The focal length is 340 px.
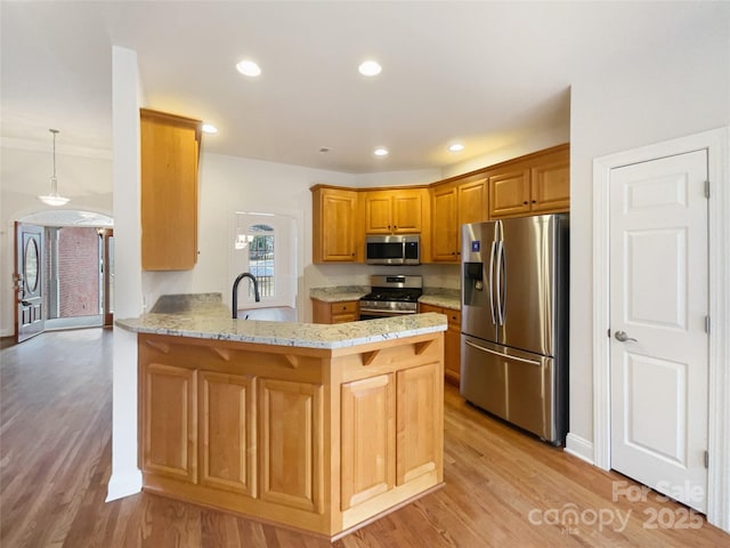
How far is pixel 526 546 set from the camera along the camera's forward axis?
63.5 inches

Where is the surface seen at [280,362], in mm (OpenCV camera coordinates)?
(-425, 442, 1677)

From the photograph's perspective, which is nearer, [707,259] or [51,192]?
[707,259]

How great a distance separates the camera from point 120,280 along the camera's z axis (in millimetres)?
1987

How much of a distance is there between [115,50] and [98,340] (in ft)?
18.2

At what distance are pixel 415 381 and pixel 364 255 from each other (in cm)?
289

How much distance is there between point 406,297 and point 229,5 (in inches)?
137

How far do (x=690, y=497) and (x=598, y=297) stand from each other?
3.85ft

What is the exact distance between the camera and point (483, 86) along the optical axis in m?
2.44

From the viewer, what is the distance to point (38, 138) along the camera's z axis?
4.32 metres

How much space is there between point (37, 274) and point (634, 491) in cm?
891

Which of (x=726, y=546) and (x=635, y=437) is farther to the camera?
(x=635, y=437)

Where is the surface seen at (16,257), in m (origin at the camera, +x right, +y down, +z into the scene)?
(-5.58, -0.27, 5.38)

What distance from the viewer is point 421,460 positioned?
196 cm

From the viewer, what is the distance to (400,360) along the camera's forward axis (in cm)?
183

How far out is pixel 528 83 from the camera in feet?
7.89

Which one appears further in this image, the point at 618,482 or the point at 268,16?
the point at 618,482

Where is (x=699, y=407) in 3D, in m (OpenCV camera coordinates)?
(1.83, 0.73, 1.83)

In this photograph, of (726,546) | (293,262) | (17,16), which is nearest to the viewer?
(726,546)

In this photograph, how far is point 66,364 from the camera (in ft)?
14.6

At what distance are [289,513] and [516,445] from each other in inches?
68.9

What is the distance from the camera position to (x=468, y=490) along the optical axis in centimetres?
202

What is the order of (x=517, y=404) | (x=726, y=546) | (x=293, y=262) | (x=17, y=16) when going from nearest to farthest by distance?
(x=726, y=546)
(x=17, y=16)
(x=517, y=404)
(x=293, y=262)
